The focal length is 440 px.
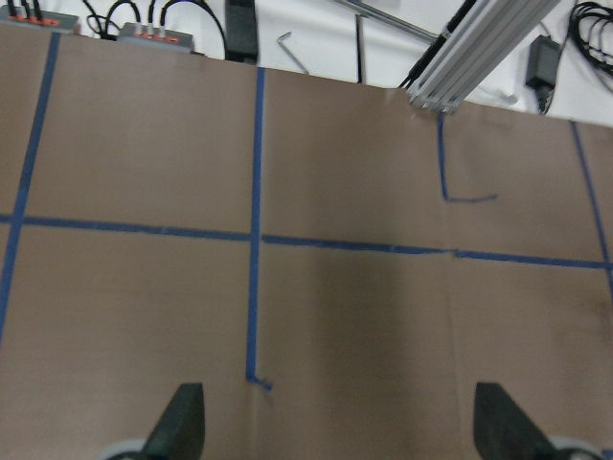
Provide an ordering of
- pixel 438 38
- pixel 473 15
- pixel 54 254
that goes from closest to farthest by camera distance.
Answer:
pixel 54 254 < pixel 473 15 < pixel 438 38

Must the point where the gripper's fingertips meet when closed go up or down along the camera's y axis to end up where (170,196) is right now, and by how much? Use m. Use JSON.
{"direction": "up", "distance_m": 0.094}

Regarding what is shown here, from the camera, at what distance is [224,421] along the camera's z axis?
446 mm

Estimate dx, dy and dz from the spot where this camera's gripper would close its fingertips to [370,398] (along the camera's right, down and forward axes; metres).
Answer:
(0.053, 0.124, 0.320)

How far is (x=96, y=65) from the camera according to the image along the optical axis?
493mm

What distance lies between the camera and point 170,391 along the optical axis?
0.439m

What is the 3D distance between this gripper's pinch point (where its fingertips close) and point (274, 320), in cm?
32.2

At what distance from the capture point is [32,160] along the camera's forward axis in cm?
45.8

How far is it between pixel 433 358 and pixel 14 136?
51.2 centimetres

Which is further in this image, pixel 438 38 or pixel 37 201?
pixel 438 38

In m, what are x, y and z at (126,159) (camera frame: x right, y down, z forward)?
(-0.199, -0.076, 0.479)

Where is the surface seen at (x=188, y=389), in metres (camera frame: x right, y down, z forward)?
(-0.038, 0.050, 0.137)

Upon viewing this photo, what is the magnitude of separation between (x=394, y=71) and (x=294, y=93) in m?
0.163

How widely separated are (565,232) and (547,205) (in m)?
0.042

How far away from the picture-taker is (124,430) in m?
0.426

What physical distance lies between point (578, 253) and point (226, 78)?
496 mm

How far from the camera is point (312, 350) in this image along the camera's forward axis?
0.478m

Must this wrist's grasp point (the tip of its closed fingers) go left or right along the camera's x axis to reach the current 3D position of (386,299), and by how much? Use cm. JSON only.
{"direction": "right", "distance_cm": 7.5}

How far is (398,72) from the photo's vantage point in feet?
2.006

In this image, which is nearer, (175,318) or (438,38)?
(175,318)

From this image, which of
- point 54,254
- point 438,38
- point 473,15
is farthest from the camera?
point 438,38

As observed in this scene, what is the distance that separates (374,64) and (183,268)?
372mm

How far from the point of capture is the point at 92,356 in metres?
0.435

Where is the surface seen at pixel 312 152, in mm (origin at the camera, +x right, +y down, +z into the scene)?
(2, -90, 523)

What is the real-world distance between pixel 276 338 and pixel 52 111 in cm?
34.2

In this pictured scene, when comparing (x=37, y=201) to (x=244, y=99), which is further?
(x=244, y=99)

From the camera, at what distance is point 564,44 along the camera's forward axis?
73.6 cm
